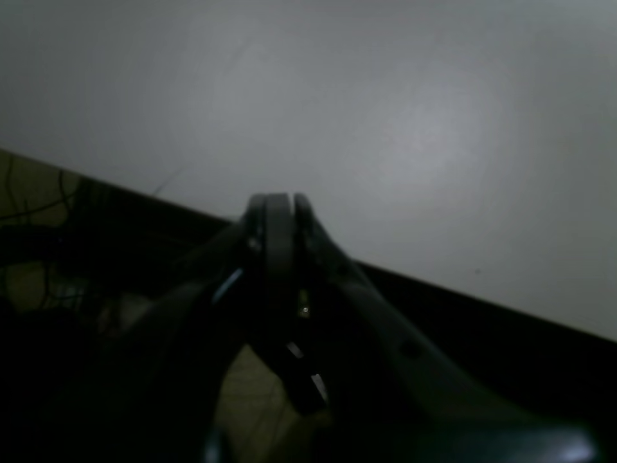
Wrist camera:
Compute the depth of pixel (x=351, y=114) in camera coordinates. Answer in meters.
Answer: Around 0.139 m.
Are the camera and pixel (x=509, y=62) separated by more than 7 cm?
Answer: Yes.
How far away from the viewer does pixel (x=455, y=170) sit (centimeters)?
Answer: It's 14.1 cm away.
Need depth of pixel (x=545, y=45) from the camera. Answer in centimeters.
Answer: 14.5 cm.
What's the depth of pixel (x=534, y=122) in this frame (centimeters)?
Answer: Maybe 14.4 cm.
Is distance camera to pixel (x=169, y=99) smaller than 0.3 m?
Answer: Yes.
